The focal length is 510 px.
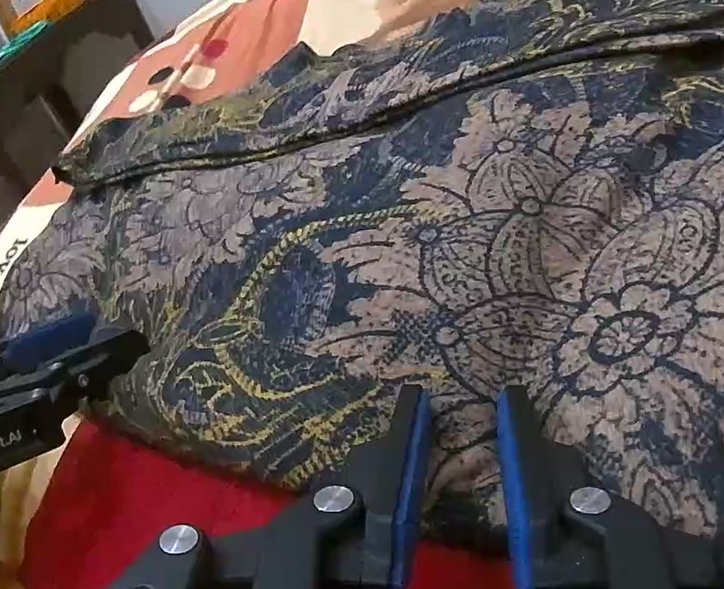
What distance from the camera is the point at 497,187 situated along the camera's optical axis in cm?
14.7

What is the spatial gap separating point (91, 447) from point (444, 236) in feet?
0.561

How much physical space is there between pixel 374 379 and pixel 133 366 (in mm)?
116

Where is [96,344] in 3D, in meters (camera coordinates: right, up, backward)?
(-0.113, -0.021, -0.192)

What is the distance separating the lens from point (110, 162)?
314 mm

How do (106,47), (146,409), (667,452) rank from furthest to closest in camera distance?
(106,47) → (146,409) → (667,452)

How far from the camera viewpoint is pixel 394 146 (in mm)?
189

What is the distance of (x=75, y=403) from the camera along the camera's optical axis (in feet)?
0.580

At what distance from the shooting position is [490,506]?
105mm

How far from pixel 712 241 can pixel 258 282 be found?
0.144 meters

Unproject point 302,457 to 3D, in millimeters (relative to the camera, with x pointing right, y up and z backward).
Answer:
(-17, -43, -132)

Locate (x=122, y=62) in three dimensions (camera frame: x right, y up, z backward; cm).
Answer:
(-105.3, 92.9, -181.2)

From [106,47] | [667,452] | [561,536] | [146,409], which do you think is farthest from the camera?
[106,47]

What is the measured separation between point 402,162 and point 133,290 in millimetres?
145

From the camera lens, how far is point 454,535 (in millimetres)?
113

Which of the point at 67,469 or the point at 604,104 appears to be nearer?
the point at 604,104

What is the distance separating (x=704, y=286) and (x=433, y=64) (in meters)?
0.160

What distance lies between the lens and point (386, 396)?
12.9cm

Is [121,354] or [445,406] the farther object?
[121,354]

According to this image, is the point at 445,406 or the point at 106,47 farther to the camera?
the point at 106,47

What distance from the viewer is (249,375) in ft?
0.512

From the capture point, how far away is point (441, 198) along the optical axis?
15.6 centimetres

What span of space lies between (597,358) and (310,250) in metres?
0.098
